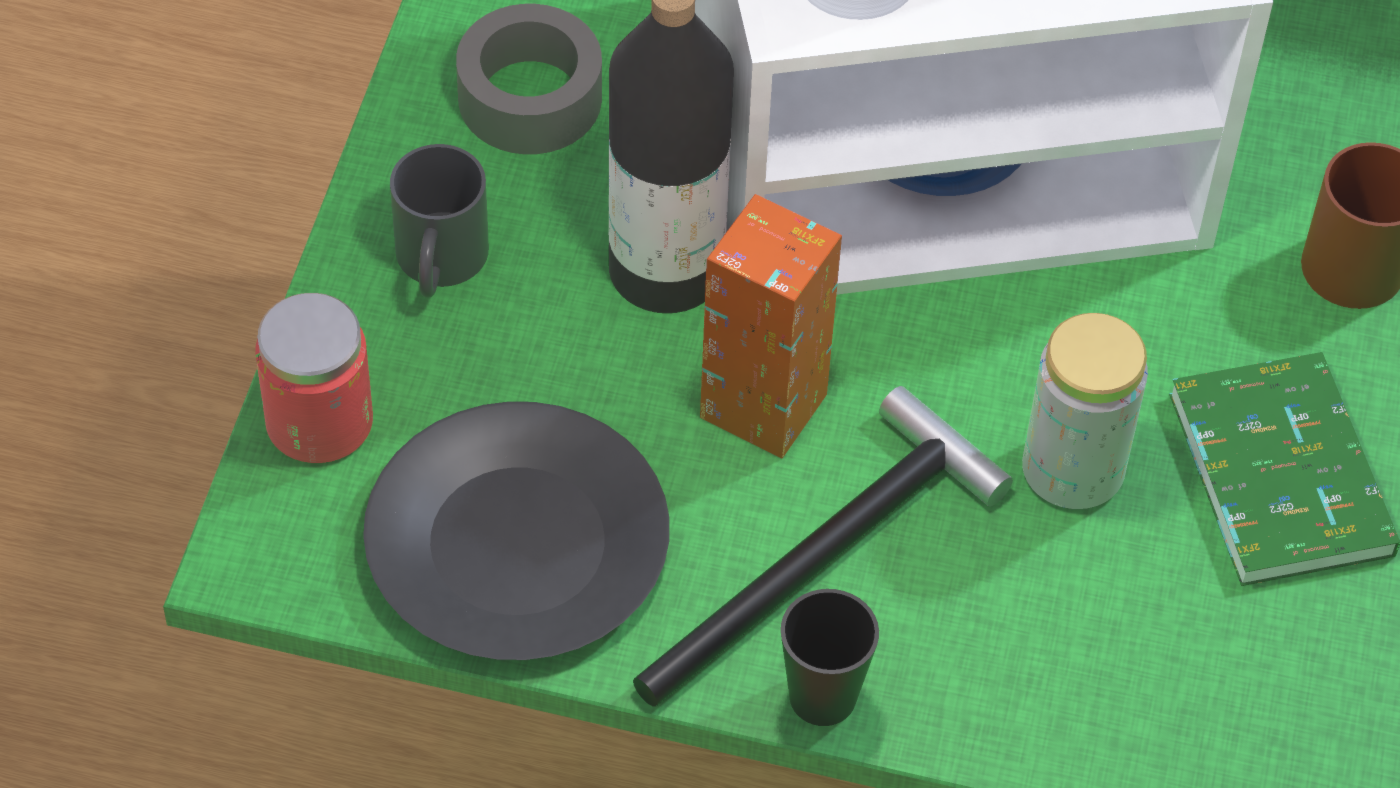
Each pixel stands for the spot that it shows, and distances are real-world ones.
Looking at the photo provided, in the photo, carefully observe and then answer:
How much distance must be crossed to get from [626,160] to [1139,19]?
0.376 m

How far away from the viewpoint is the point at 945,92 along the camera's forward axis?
2505mm

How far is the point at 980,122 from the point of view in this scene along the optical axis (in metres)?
2.490

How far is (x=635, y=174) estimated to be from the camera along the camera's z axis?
8.015 feet

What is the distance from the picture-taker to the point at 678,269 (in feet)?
8.284

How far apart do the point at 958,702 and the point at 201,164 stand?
1.549 m

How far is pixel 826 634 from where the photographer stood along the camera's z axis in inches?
93.04

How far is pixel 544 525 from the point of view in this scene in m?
2.455

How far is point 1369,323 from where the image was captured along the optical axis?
8.464ft

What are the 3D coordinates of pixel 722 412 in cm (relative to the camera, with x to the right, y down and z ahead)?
(1.6, 1.4, 249.3)

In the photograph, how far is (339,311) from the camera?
7.948ft

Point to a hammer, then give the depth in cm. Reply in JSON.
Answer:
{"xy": [833, 538], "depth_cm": 243.0}

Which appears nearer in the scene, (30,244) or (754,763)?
(754,763)

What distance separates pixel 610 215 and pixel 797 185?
15.1 cm

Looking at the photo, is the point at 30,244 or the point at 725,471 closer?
the point at 725,471

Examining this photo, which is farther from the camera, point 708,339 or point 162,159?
point 162,159

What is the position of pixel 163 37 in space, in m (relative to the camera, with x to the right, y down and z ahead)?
(-0.594, -0.395, 3.777)

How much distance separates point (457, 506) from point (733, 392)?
21.6cm
